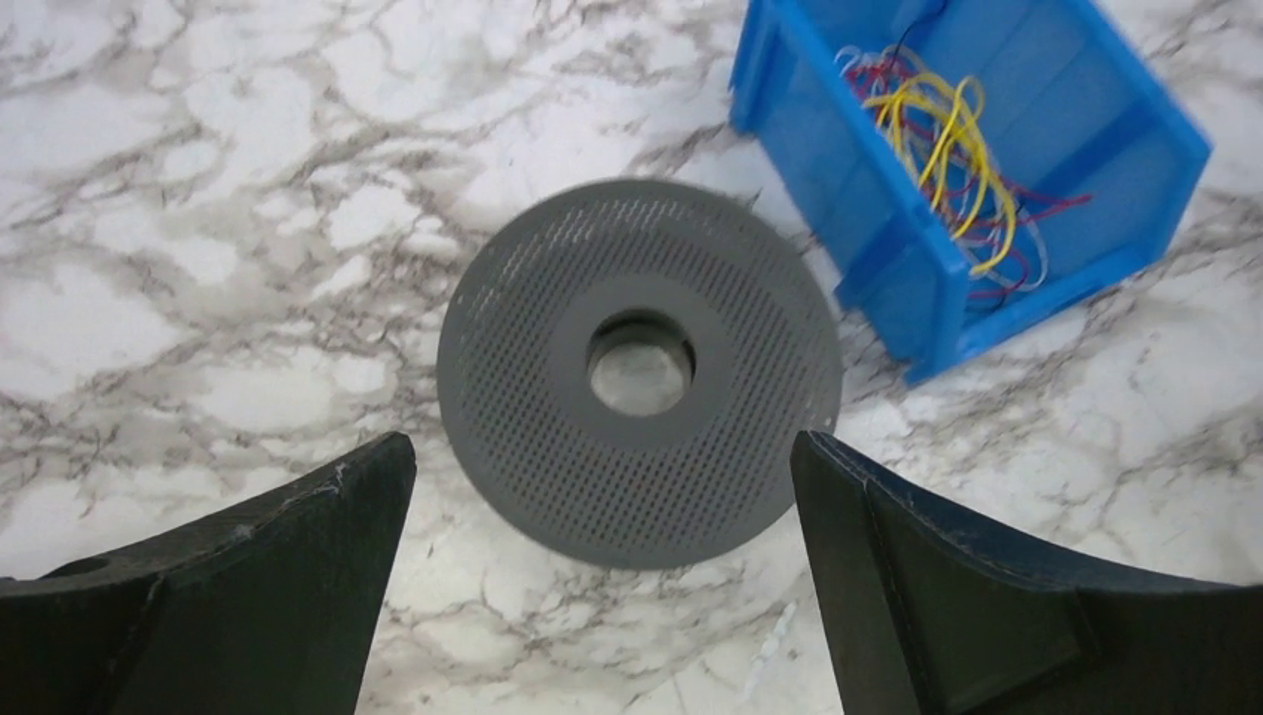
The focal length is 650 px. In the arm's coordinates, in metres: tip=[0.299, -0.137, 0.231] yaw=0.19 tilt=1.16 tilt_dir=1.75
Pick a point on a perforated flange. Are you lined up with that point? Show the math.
Perforated flange: at (638, 492)
Where the gripper would land, going straight down: (610, 502)
Gap right in the picture ≈ 0.013 m
Gap up in the picture ≈ 0.005 m
Picture right, in the arm's axes = (cos(yaw), sin(yaw)) = (cos(0.19), sin(0.19)) = (0.982, 0.189)
Picture up, in the arm's axes = (-sin(yaw), cos(yaw)) = (-0.189, 0.982)
Move = gap right · picture right + gap up · picture up = 0.013 · (0.982, 0.189) + 0.005 · (-0.189, 0.982) = (0.012, 0.007) m
New position = tip + move = (0.299, -0.137) + (0.012, 0.007) = (0.311, -0.130) m
Distance to move = √(0.012² + 0.007²) = 0.014 m
Lined up (within 0.02 m)? 0.014 < 0.02, so yes
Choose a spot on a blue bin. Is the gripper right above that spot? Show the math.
Blue bin: at (1089, 133)
Where the gripper would land, going straight down: (610, 502)
Gap right in the picture ≈ 0.259 m
Gap up in the picture ≈ 0.195 m
Picture right, in the arm's axes = (cos(yaw), sin(yaw)) = (cos(0.19), sin(0.19)) = (0.982, 0.189)
Picture up, in the arm's axes = (-sin(yaw), cos(yaw)) = (-0.189, 0.982)
Move = gap right · picture right + gap up · picture up = 0.259 · (0.982, 0.189) + 0.195 · (-0.189, 0.982) = (0.217, 0.240) m
New position = tip + move = (0.299, -0.137) + (0.217, 0.240) = (0.516, 0.103) m
Distance to move = √(0.217² + 0.240²) = 0.324 m
Lined up (within 0.02 m)? 0.324 ≥ 0.02, so no
